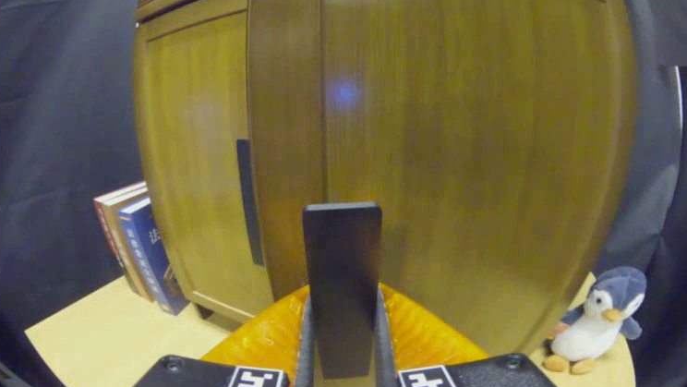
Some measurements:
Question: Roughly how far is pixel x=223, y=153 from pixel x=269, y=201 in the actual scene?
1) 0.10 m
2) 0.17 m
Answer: 2

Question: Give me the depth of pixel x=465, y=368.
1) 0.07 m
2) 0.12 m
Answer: 1

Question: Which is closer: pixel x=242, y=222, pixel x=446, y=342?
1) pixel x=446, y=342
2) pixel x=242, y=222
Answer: 1

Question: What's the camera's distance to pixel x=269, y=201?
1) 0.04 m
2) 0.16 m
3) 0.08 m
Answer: 2

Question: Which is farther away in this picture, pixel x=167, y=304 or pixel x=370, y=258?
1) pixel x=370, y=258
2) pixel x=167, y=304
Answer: 2

